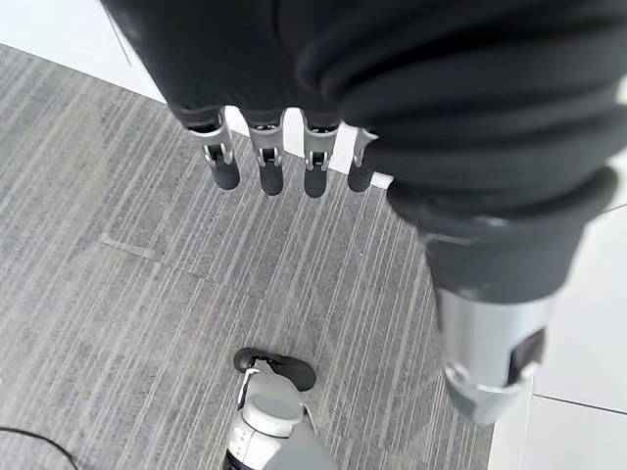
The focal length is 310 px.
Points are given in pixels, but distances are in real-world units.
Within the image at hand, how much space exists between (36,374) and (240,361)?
39.6 cm

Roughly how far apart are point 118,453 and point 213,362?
234mm

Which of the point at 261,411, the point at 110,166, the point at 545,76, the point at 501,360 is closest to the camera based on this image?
the point at 545,76

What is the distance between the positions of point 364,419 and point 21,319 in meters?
0.74

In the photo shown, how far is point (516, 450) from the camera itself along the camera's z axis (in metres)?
0.62

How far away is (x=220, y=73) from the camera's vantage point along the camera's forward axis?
72 millimetres

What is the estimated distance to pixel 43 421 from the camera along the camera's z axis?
0.58 meters

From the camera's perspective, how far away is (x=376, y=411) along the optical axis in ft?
2.22

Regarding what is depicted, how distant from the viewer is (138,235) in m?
0.69

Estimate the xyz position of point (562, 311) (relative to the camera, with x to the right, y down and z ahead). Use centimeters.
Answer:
(50.2, 12.2, 63.5)

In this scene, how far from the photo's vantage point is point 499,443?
666 mm

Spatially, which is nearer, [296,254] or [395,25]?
[395,25]

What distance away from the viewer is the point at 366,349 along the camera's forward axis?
708 mm

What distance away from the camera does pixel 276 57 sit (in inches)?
2.51

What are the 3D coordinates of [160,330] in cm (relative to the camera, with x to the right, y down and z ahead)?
(-34.3, 16.5, 65.4)

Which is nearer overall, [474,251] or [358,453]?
[474,251]

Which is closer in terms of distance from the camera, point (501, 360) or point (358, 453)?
point (501, 360)

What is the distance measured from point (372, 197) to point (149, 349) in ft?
2.06

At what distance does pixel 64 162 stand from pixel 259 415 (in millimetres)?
751

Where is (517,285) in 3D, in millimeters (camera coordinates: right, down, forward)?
(33, 5, 52)

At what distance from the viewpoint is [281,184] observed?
8.31 inches

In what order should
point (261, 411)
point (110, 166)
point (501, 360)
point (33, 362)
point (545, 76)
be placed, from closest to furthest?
point (545, 76) → point (501, 360) → point (261, 411) → point (33, 362) → point (110, 166)

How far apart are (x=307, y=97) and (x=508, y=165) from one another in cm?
5.5
